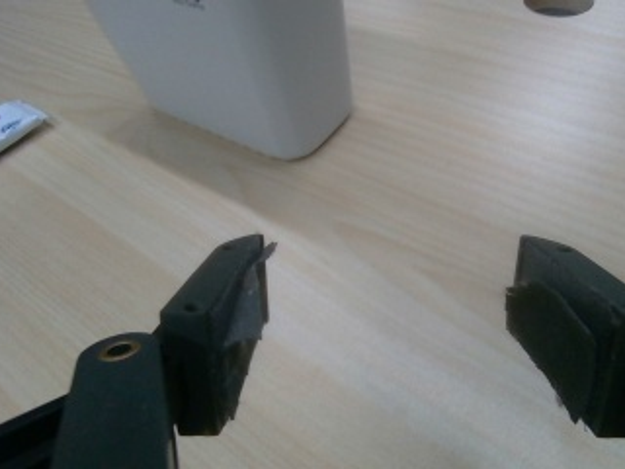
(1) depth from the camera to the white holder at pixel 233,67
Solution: 20.4 cm
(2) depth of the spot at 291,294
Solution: 20.0 cm
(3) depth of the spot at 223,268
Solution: 8.5 cm
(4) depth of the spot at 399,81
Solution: 28.0 cm
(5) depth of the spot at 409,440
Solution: 15.4 cm
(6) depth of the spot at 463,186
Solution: 21.7 cm
